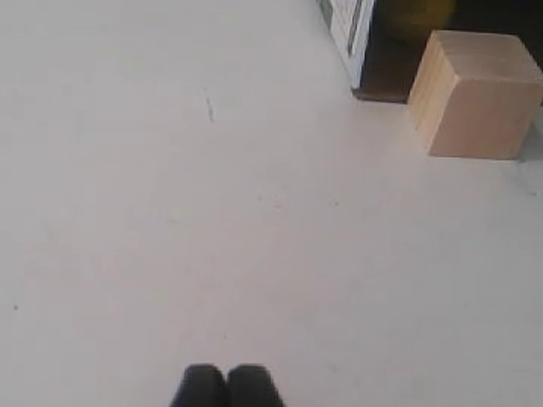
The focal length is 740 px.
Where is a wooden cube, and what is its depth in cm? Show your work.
Position in the image: (478, 91)
Edge pixels: (412, 90), (542, 100)
Size in the image = √((542 - 412)² + (100 - 90)²) = 130 px
True size ≈ 8.6 cm
Depth = focal length × true size / size in the image = 740 × 8.6 / 130 = 49.0 cm
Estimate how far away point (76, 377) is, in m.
0.338
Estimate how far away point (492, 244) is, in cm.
44.9
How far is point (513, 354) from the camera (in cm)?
38.2
